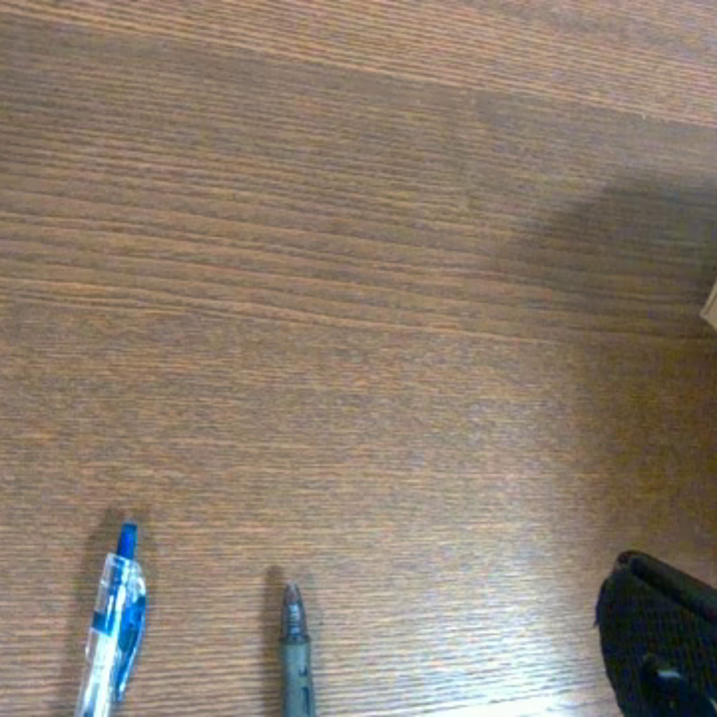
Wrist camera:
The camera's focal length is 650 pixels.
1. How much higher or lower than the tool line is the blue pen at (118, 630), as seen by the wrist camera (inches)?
down: 3.7
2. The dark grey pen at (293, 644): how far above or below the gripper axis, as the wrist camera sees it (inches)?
down: 4.3
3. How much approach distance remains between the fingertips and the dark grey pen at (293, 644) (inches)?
3.2
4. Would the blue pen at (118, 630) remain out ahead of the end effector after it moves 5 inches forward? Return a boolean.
false
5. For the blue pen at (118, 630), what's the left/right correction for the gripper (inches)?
left: 2.2
